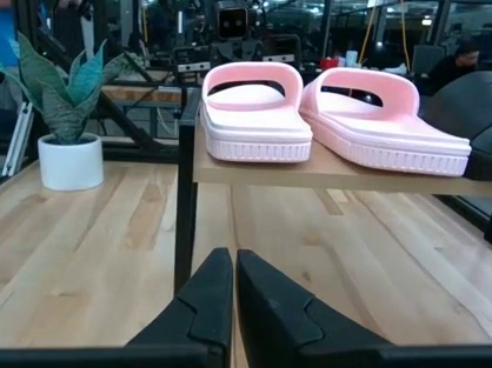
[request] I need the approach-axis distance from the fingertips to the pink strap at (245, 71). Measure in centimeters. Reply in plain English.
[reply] In the pointing direction, the distance still to close between the jaws and the pink strap at (245, 71) is 29.2 cm.
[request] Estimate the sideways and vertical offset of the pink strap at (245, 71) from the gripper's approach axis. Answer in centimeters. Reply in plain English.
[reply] To center the pink strap at (245, 71) on the tool axis, the gripper moves 2.8 cm to the right and 4.2 cm up.
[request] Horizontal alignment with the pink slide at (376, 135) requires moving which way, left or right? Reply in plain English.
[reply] In this image, the pink slide at (376, 135) sits on the gripper's right.
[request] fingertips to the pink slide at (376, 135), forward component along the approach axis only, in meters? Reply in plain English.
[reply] The gripper's remaining advance to be level with the pink slide at (376, 135) is 0.164 m.
